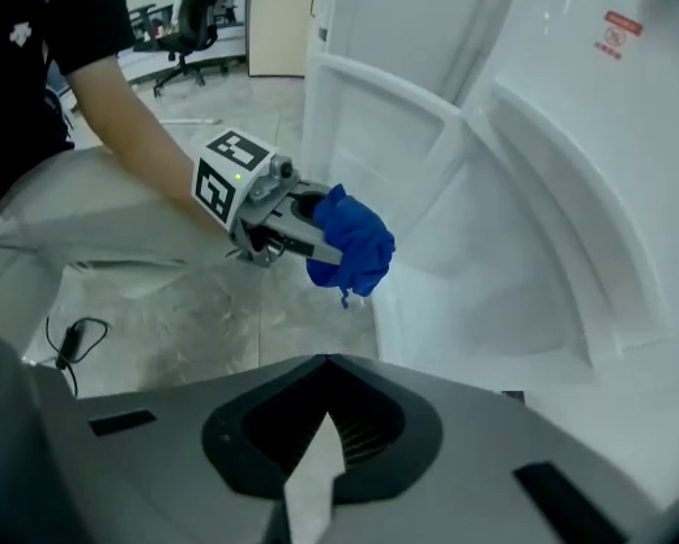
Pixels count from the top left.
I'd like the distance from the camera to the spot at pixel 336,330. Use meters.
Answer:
0.446 meters
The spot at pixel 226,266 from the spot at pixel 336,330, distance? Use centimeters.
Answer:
31.7 centimeters
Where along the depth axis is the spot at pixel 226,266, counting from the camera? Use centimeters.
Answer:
45.4 centimeters
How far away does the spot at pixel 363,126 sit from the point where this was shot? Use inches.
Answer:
12.8 inches
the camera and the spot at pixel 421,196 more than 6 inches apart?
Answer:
yes
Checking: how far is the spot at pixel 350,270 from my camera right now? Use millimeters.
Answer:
203 millimeters
